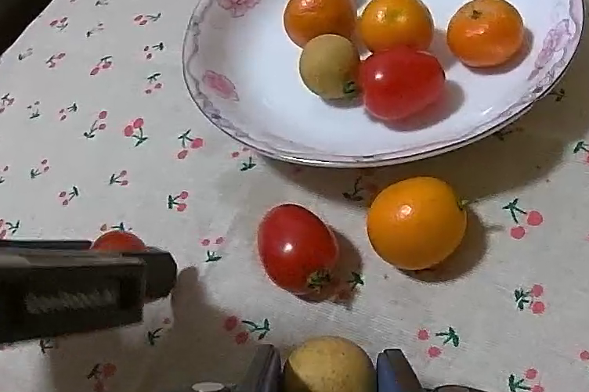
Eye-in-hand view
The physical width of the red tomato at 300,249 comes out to three centimetres.
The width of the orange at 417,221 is four centimetres.
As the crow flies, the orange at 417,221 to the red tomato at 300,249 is four centimetres.
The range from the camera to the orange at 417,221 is twenty centimetres.
